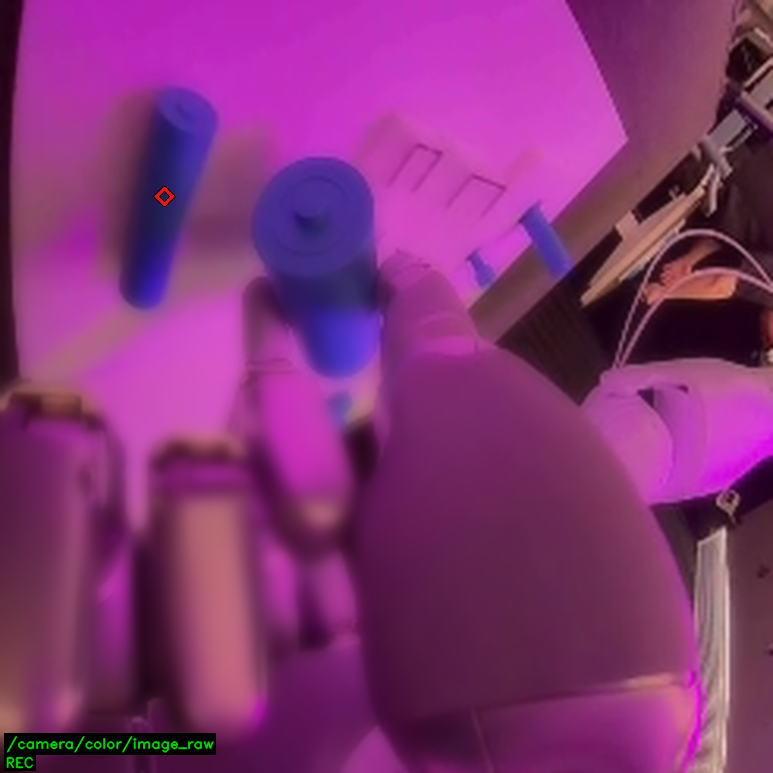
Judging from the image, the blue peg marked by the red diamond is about 2 inches long.
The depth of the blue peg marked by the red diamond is 3 inches.
